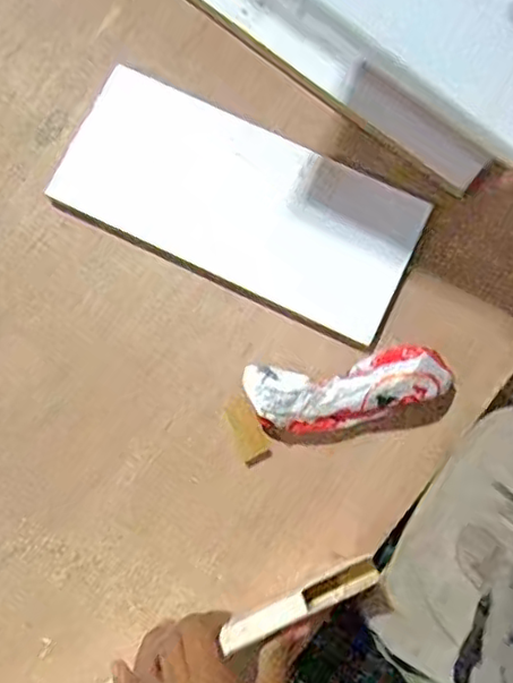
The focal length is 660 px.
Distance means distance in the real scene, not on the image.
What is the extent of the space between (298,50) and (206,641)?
22.05 inches

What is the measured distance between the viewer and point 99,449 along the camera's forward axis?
67.2 cm

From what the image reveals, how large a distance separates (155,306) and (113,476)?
0.575 ft

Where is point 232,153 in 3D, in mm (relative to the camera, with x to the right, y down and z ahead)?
(-24, -192, 668)

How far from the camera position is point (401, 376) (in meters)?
0.59

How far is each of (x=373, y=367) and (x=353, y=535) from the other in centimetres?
16.3

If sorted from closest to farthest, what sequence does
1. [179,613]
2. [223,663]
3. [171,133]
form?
[223,663], [179,613], [171,133]

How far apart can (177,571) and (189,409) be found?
0.499ft

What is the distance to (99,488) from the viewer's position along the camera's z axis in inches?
25.94

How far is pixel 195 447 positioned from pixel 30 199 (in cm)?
30.6

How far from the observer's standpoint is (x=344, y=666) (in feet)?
1.59

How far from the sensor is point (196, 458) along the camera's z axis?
25.58 inches

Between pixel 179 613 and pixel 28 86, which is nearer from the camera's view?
pixel 179 613

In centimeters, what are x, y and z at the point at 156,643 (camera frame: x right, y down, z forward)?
(-6.9, 20.9, 46.3)

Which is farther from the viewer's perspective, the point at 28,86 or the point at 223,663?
the point at 28,86

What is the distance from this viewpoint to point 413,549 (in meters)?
0.54

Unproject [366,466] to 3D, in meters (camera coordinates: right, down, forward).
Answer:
(0.106, 0.120, 0.644)

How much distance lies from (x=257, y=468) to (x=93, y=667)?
230 millimetres

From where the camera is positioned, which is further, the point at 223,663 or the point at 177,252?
the point at 177,252

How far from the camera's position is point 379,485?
642 mm

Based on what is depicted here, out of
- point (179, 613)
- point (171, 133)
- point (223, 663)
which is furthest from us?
point (171, 133)

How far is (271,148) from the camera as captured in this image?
0.67 meters

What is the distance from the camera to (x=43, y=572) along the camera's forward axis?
637 mm
